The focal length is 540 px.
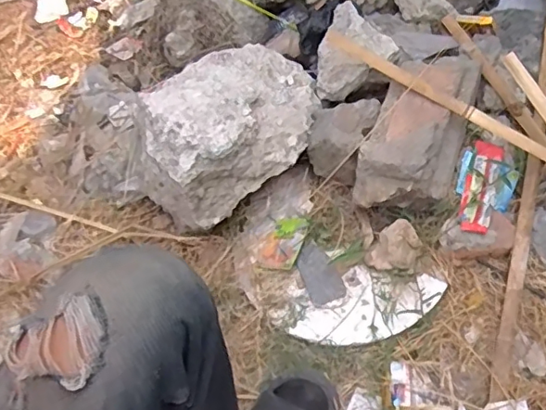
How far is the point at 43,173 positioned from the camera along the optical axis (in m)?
1.089

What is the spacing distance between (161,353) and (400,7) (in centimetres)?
101.6

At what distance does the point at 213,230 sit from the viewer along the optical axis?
0.982 meters

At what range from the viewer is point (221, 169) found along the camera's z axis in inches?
33.96

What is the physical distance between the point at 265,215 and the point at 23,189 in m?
0.448

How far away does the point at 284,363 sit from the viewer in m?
0.855

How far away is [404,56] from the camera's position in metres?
1.018

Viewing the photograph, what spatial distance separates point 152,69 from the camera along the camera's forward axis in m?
1.185

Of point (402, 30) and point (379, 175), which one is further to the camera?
point (402, 30)

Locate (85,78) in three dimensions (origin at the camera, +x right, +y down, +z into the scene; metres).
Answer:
(-0.386, -0.270, 1.203)

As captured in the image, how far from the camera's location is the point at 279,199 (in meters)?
1.008

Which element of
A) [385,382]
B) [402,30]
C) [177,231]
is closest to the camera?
[385,382]

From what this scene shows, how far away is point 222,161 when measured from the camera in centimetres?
85.0

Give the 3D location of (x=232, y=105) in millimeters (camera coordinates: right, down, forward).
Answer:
(-62, -163, 889)

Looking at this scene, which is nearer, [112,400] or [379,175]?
[112,400]

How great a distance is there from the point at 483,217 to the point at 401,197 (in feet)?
0.489

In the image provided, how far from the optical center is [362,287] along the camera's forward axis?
0.900 meters

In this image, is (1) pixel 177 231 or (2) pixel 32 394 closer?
(2) pixel 32 394

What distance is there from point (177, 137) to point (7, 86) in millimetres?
578

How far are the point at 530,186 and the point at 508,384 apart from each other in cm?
33.5

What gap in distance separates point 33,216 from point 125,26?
1.719 feet

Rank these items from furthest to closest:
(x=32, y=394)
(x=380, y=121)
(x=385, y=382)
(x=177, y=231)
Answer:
(x=177, y=231) > (x=380, y=121) > (x=385, y=382) > (x=32, y=394)

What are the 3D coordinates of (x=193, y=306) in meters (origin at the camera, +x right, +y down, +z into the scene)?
(-0.055, 0.073, 0.411)
